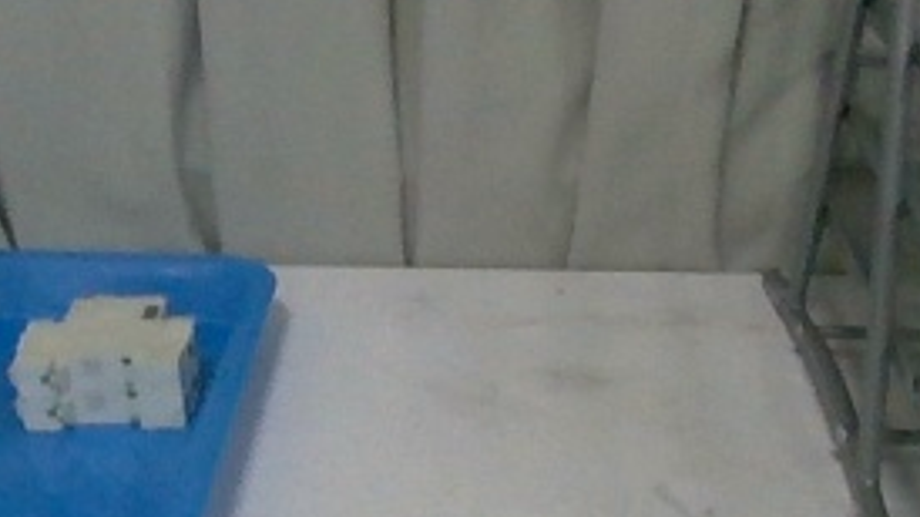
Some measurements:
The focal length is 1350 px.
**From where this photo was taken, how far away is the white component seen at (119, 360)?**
23.7 inches.

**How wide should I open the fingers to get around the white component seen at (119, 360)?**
I'd say 3.2 inches.

